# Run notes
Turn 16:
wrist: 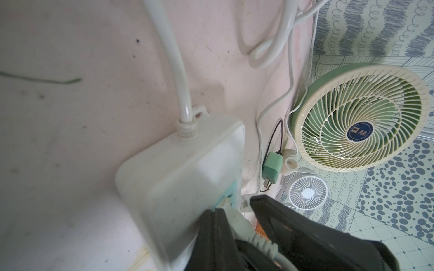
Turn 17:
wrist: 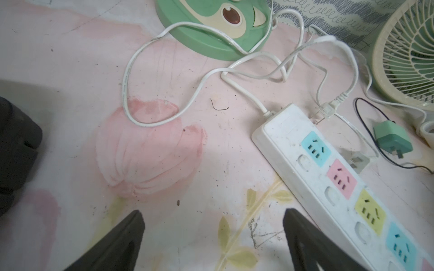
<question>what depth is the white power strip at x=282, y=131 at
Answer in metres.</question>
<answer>Its depth is about 0.185 m.</answer>
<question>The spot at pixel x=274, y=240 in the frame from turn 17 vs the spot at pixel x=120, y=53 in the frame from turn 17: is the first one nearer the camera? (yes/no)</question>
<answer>yes</answer>
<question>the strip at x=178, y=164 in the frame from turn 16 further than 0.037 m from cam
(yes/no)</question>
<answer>yes</answer>
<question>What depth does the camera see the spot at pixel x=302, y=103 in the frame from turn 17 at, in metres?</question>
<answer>0.251 m from the camera.</answer>
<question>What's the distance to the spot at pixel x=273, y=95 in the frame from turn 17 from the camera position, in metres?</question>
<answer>It's about 0.241 m away.</answer>
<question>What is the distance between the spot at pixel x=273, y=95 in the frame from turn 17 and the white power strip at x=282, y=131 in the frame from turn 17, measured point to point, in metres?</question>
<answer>Just about 0.078 m.</answer>
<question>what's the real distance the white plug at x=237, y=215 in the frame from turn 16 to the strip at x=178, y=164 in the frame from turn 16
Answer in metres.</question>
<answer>Best guess: 0.061 m.</answer>
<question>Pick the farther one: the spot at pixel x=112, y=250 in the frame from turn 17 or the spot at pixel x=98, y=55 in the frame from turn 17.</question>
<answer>The spot at pixel x=98, y=55 in the frame from turn 17 sits farther back.</answer>
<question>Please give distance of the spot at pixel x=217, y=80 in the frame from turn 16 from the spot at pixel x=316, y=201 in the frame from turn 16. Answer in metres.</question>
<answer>Looks like 0.593 m.</answer>
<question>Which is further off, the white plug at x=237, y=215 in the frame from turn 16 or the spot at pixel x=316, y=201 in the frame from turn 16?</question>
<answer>Farther: the spot at pixel x=316, y=201 in the frame from turn 16</answer>
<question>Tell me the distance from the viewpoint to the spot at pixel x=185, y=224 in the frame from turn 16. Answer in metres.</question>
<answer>Close to 0.079 m.</answer>
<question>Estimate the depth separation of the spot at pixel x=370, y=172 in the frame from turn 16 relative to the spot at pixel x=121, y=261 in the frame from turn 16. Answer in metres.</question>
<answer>I'd say 0.519 m.</answer>
